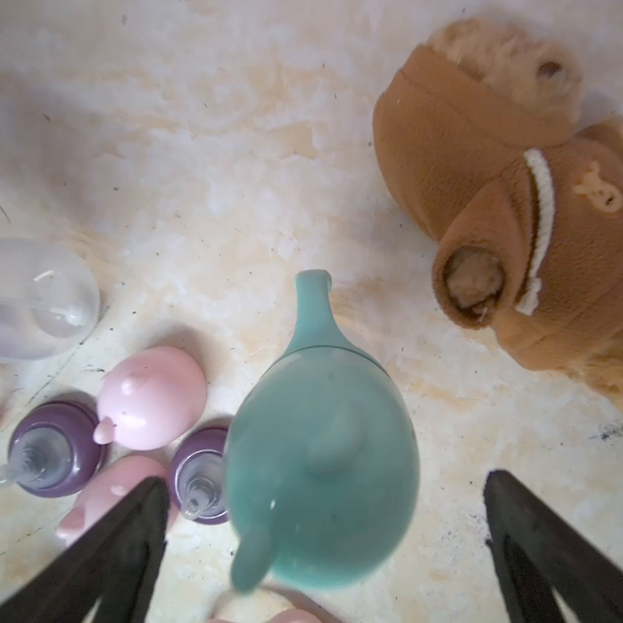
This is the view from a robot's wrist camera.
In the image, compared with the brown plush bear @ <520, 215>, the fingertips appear lower.
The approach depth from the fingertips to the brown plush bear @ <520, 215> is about 11.8 cm.
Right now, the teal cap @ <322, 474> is 0.9 cm from the gripper tips.
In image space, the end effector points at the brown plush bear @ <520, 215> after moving up.
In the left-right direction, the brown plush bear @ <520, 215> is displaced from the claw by 10.0 cm to the right.
